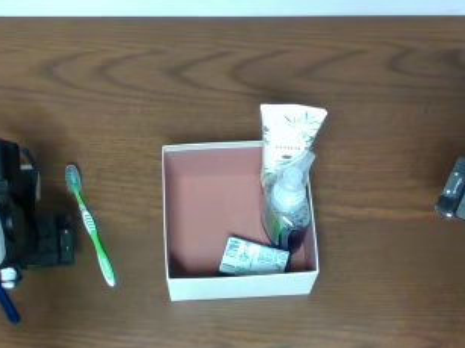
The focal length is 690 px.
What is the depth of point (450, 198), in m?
0.786
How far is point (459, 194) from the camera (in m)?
0.778
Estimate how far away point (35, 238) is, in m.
0.840
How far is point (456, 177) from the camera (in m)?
0.777
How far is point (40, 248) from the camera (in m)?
0.858
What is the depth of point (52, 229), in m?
0.860
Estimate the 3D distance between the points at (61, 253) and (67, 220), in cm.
4.4
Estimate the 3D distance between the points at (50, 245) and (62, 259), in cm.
2.8
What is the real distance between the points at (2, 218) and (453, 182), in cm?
49.2
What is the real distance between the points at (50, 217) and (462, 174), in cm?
48.9
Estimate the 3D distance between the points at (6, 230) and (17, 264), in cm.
17.5
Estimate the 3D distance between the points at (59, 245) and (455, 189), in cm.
48.0
